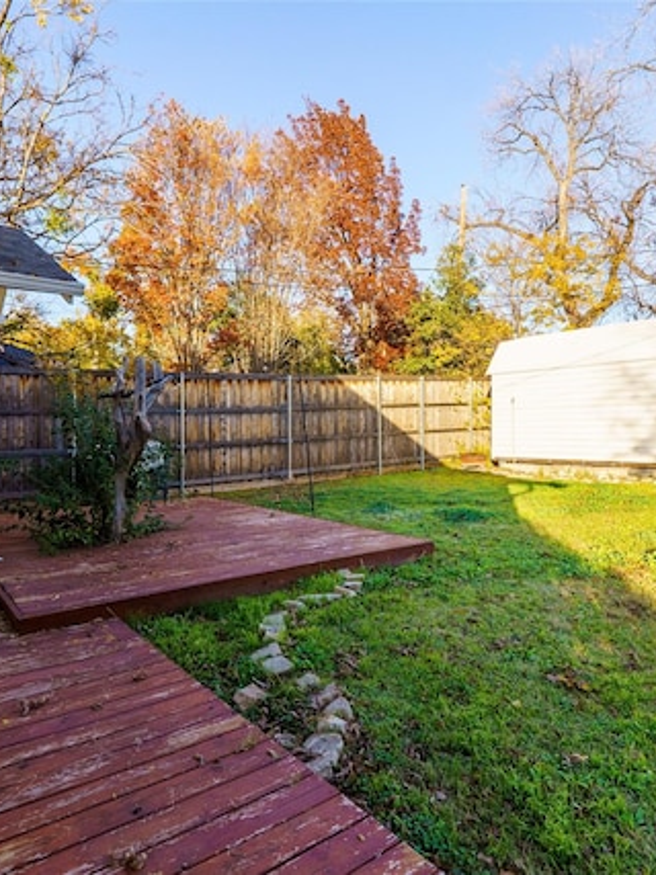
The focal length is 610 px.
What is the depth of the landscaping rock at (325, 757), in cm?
231.6
